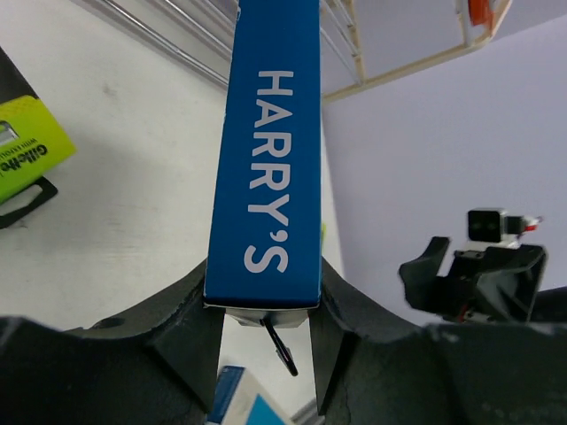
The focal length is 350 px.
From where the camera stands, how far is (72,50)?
34.4 cm

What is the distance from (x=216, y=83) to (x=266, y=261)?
1.662 ft

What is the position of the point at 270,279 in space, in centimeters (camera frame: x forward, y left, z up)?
(9.7, 0.3, -1.7)

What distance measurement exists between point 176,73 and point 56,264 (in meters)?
0.298

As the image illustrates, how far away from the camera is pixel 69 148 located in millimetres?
268

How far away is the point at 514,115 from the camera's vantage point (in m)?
0.762

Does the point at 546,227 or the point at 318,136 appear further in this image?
the point at 546,227

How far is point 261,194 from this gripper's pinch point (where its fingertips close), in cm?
4.9

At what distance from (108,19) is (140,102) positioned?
9.5 centimetres

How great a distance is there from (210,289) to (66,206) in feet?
0.913

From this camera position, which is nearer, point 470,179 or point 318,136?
point 318,136

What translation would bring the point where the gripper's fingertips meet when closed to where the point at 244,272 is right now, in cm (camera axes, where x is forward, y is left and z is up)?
(-5.2, 0.5, 0.1)

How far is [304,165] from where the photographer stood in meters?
0.111

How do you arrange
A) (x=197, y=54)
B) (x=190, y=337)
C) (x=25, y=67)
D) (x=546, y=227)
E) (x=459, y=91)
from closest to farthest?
(x=190, y=337)
(x=25, y=67)
(x=197, y=54)
(x=546, y=227)
(x=459, y=91)

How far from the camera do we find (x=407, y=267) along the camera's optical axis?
1.210ft

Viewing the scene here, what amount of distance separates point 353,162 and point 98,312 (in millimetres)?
756

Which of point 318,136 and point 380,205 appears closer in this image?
point 318,136

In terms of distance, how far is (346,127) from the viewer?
95.8 centimetres

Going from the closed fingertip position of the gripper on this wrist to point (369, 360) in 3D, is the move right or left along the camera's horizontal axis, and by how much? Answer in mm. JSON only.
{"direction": "right", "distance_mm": 17}

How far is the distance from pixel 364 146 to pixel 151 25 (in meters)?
0.625

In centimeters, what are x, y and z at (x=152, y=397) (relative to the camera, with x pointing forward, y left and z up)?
(6.2, 2.3, -3.3)

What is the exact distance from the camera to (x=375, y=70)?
856 millimetres

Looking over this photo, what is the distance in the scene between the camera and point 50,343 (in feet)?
0.122

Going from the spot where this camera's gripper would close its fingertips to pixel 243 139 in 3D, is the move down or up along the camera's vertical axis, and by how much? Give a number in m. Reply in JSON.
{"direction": "up", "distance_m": 0.042}

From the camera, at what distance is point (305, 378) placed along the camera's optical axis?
61.3 centimetres

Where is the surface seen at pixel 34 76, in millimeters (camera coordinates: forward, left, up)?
(308, 221, 125)

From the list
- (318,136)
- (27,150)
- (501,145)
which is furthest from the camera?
(501,145)
